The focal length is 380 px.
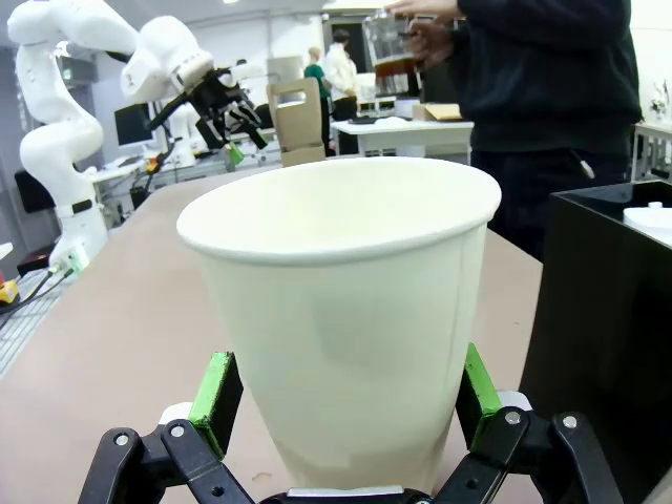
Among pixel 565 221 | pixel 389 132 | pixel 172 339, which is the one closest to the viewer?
pixel 565 221

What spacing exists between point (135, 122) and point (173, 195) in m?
2.535

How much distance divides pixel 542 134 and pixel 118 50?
0.869 m

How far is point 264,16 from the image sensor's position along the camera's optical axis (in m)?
5.441

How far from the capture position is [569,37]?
35.4 centimetres

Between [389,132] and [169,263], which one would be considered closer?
[169,263]

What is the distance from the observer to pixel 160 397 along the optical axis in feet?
0.853

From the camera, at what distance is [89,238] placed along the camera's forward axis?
31.89 inches

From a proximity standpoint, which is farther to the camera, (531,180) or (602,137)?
(531,180)

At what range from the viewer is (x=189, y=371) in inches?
11.38

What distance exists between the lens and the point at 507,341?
281 mm

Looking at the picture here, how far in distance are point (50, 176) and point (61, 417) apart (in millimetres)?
720

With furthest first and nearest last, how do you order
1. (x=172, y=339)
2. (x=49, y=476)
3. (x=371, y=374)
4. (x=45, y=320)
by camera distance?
(x=45, y=320)
(x=172, y=339)
(x=49, y=476)
(x=371, y=374)

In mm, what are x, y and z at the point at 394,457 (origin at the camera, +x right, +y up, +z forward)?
(16, -55, 97)

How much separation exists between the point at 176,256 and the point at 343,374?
49.5cm

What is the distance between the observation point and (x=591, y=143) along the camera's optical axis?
0.427m

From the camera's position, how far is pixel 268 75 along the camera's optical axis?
582.8 cm

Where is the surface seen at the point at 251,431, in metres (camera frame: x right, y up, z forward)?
(-0.055, -0.109, 0.229)

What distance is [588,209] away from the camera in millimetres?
132

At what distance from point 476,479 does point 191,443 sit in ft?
0.234

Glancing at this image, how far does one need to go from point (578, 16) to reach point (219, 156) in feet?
7.703

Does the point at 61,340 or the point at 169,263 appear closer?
the point at 61,340

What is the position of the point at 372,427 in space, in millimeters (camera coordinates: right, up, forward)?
(9, -41, 88)
